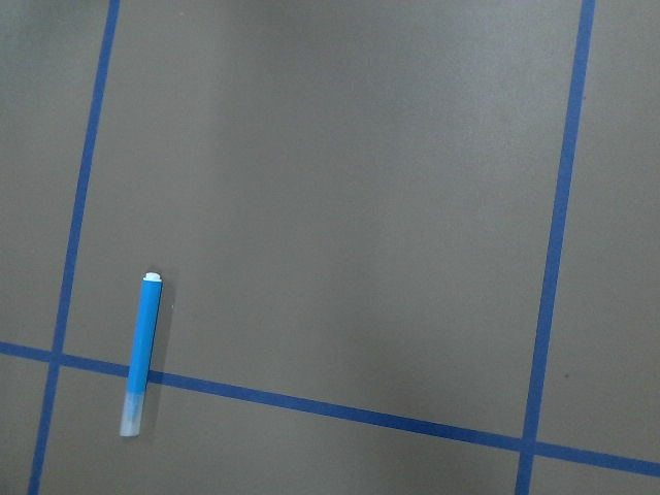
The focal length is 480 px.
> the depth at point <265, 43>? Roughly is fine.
407 mm
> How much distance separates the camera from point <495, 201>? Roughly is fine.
374 mm
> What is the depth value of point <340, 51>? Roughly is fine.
398 mm
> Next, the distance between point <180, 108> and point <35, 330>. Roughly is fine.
232 mm
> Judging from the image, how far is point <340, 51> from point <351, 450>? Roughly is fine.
325 mm
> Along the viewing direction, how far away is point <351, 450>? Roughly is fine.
376 mm
